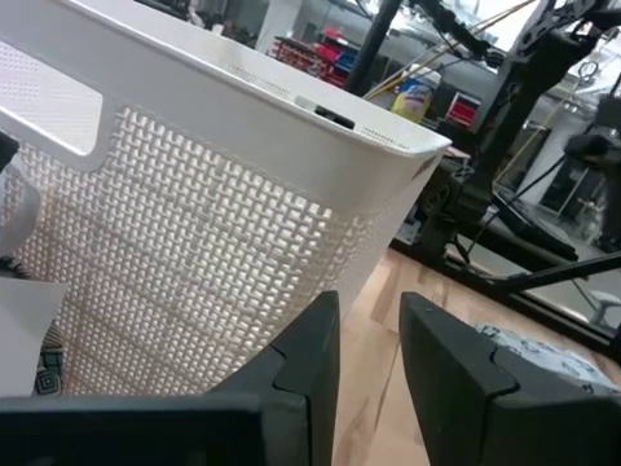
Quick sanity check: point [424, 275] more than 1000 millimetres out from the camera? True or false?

False

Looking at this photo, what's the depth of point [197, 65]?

137 millimetres

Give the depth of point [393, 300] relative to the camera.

575 millimetres

